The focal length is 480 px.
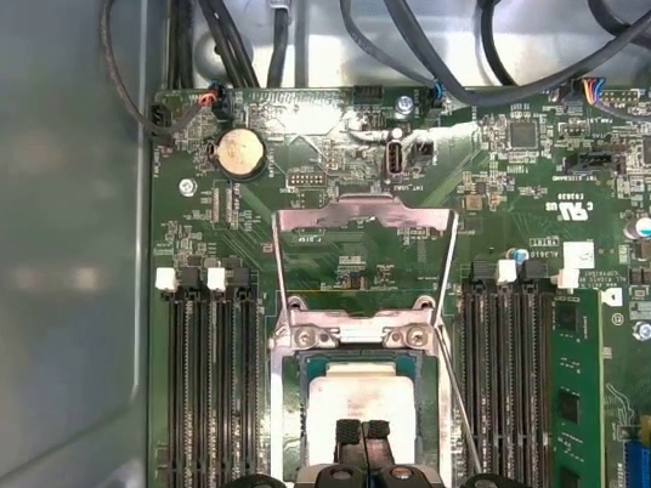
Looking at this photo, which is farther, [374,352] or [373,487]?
[374,352]

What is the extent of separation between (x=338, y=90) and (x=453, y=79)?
0.172 ft

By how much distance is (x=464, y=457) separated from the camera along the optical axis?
0.20 metres

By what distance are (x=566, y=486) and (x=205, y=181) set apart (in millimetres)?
191

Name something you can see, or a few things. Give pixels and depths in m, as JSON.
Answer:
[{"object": "coin battery", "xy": [238, 152], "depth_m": 0.205}, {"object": "thin metal lever", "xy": [460, 395], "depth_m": 0.198}]

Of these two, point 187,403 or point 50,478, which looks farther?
point 187,403

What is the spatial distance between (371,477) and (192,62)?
0.20m

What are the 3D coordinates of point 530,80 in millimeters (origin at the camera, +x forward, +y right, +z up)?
(223, 96, 76)

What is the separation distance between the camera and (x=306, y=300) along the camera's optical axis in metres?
0.20

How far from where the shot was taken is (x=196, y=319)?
0.20 m

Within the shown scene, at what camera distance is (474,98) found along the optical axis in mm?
196

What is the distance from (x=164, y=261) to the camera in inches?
8.21

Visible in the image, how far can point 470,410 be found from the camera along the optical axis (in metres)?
0.20

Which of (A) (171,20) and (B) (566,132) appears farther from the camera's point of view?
(A) (171,20)

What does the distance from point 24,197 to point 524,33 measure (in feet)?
0.71

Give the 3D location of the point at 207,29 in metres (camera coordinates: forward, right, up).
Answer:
(0.232, -0.056, 0.102)

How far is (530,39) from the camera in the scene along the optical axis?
0.738ft

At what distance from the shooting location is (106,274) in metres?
0.18
